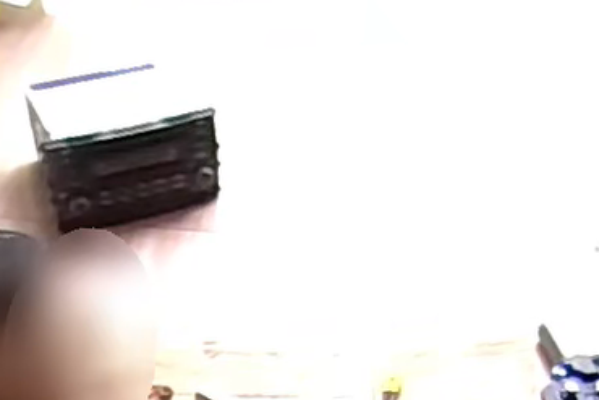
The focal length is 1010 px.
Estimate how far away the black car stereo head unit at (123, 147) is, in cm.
128.6
